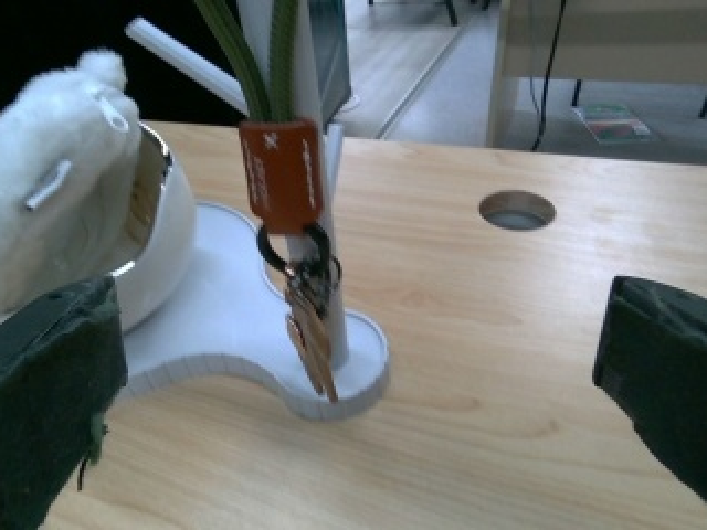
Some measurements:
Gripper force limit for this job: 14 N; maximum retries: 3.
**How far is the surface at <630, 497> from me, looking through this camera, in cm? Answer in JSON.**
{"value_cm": 19.0}

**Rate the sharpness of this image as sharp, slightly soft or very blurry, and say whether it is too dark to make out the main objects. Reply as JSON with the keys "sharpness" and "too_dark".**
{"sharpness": "slightly soft", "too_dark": false}

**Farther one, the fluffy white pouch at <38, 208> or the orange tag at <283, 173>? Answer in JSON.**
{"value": "fluffy white pouch"}

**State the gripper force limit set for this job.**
The gripper force limit for this job is 14 N.

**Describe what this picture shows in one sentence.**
A bunch of keys with an orange-brown tag and a green strap hangs on a pale stand on a light wooden desk, next to a fluffy white item in a white bowl-like container, with dark gripper jaws at either side.

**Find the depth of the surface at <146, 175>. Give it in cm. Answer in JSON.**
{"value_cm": 26.9}

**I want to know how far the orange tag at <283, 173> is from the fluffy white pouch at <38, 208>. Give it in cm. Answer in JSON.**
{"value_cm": 10.3}

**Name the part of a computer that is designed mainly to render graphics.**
The GPU (graphics processing unit)

